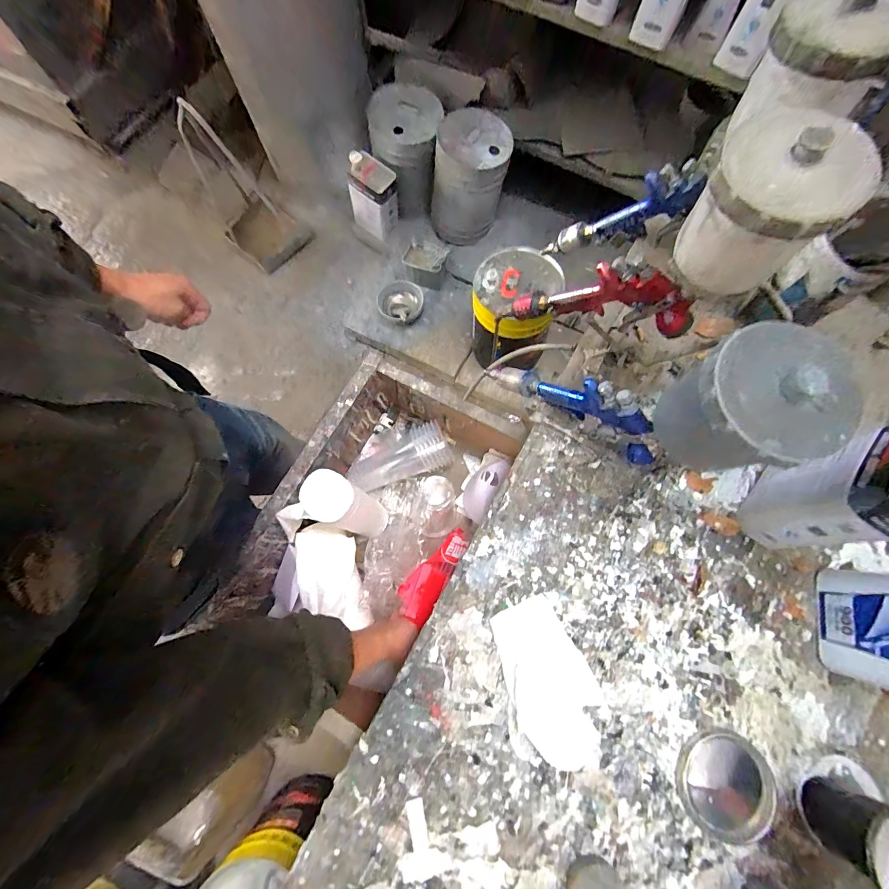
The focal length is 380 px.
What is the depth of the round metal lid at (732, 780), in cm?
39.1
